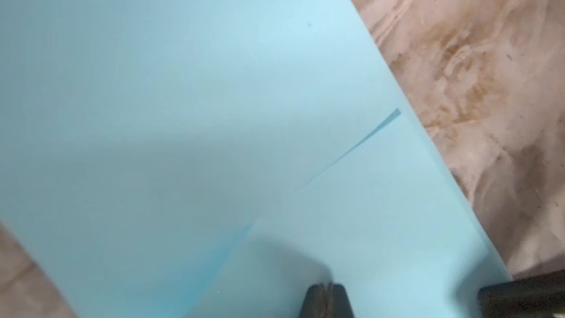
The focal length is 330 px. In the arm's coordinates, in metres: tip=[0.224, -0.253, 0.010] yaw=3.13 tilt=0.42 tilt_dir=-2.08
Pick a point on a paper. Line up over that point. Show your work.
Paper: pixel (128, 57)
Going straight down, the gripper lands at: (323, 302)
Offset right in the image ≈ -0.049 m
Offset up in the image ≈ 0.066 m
Image right, in the arm's axes = (cos(yaw), sin(yaw)) = (cos(3.13), sin(3.13)) = (-1.000, 0.012)
Image up, in the arm's axes = (-sin(yaw), cos(yaw)) = (-0.012, -1.000)
Move = offset right × image right + offset up × image up = -0.049 × (-1.000, 0.012) + 0.066 × (-0.012, -1.000) = (0.048, -0.067) m
Target = tip + move = (0.224, -0.253) + (0.048, -0.067) = (0.272, -0.320) m
Length of the move = √(0.048² + (-0.067)²) = 0.082 m
Lined up already (within 0.02 m)? 0.082 ≥ 0.02, so no
